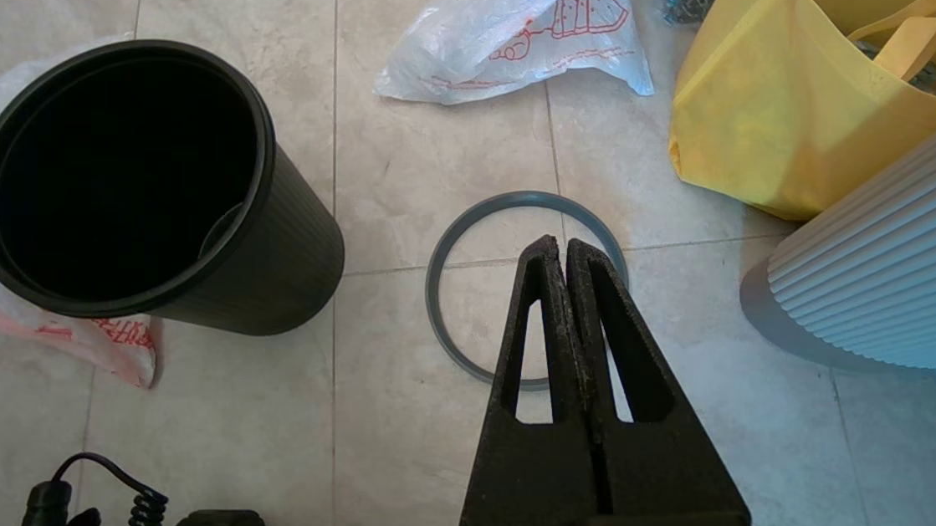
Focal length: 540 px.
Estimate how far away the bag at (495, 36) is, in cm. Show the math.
Actual size ≈ 31.4 cm
Endpoints: (399, 41), (636, 30)
Apparent size = √((636 − 399)² + (41 − 30)²) = 237 px
Distance from the camera = focal length × actual size ÷ apparent size = 540 × 31.4 ÷ 237 = 71.5 cm
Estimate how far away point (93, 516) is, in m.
0.465
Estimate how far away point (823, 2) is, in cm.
48.9
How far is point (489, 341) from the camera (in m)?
0.666
